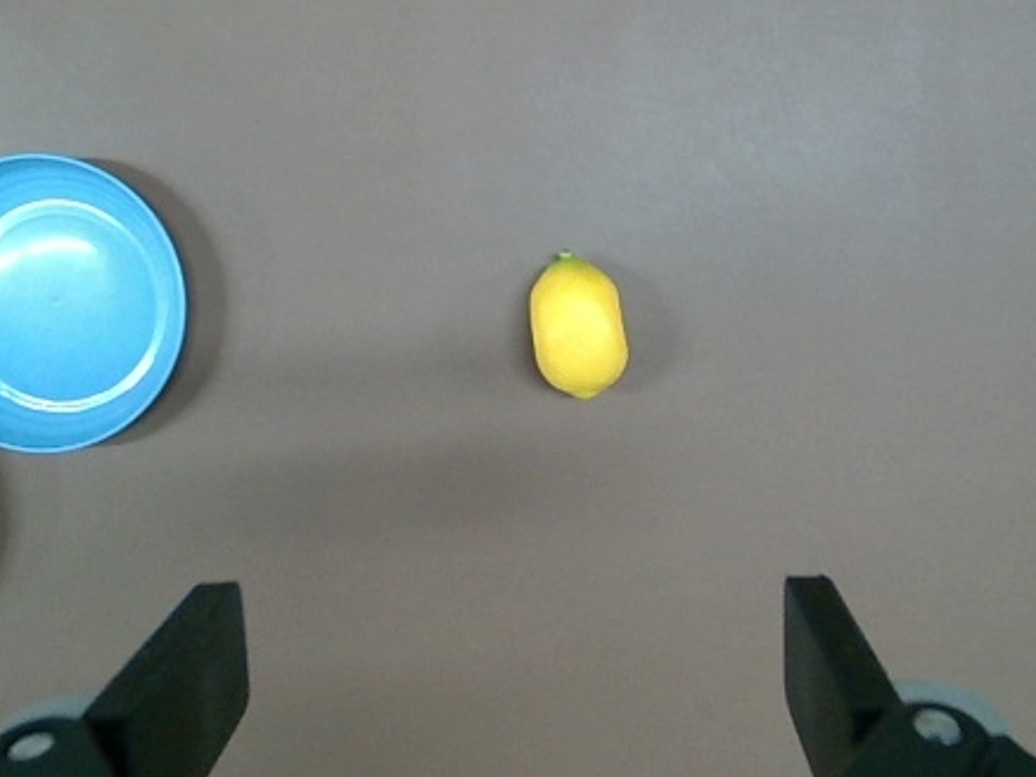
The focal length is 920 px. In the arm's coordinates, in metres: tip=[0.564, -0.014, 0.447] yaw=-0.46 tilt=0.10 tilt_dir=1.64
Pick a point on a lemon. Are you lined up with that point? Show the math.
Lemon: pixel (574, 299)
Spot straight below the gripper: (587, 336)
Offset right in the picture ≈ -0.008 m
Offset up in the picture ≈ 0.022 m
Picture right, in the arm's axes = (cos(yaw), sin(yaw)) = (cos(-0.46), sin(-0.46)) = (0.896, -0.444)
Picture up, in the arm's axes = (-sin(yaw), cos(yaw)) = (0.444, 0.896)
Move = offset right × picture right + offset up × picture up = -0.008 × (0.896, -0.444) + 0.022 × (0.444, 0.896) = (0.003, 0.023) m
New position = tip + move = (0.564, -0.014) + (0.003, 0.023) = (0.567, 0.009) m
Length of the move = √(0.003² + 0.023²) = 0.023 m
Lined up (within 0.02 m)? 0.023 ≥ 0.02, so no
